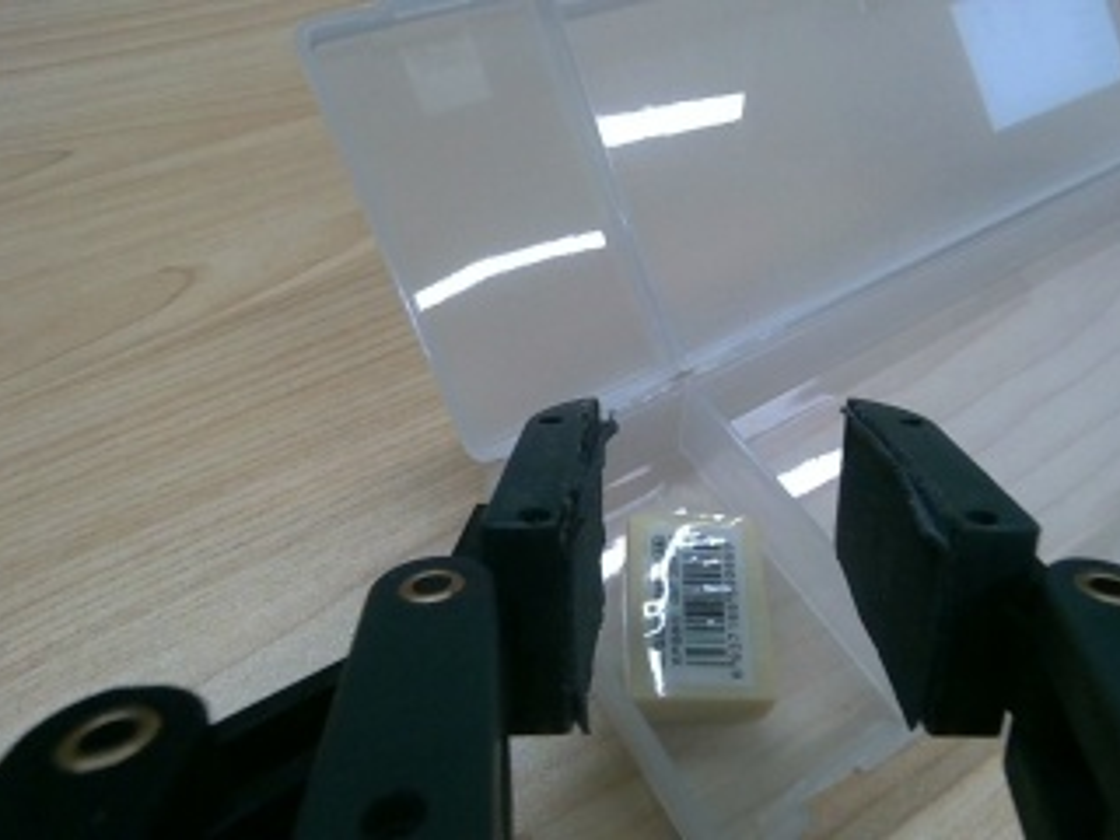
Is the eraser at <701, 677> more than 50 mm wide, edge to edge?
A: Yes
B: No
B

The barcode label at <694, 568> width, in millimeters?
16 mm

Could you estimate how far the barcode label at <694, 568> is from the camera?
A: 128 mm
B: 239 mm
A

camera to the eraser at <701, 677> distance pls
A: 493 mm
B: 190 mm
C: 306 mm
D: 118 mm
D

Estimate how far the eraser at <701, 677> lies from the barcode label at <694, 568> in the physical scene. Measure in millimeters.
18 mm

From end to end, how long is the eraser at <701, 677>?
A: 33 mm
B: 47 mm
A

